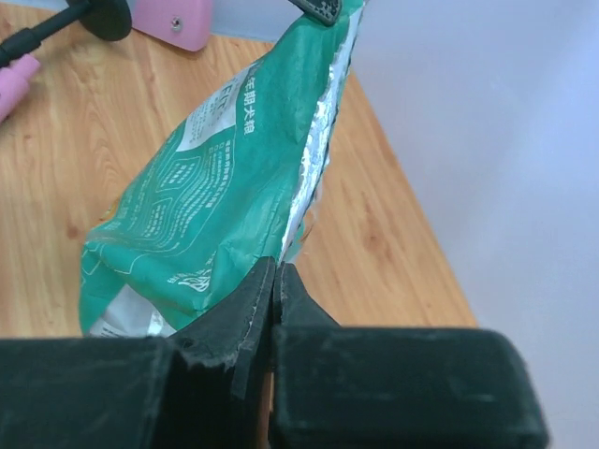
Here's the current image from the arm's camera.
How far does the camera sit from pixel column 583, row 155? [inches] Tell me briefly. Roughly 21.7 inches.
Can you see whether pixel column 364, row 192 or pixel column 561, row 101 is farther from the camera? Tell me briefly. Pixel column 364, row 192 sits farther back.
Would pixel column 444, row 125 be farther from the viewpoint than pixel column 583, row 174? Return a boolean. true
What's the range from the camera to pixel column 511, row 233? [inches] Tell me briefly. That's 25.3 inches.
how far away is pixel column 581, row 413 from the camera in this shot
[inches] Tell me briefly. It's about 23.3 inches away.
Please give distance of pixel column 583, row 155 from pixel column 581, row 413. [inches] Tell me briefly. approx 14.8 inches
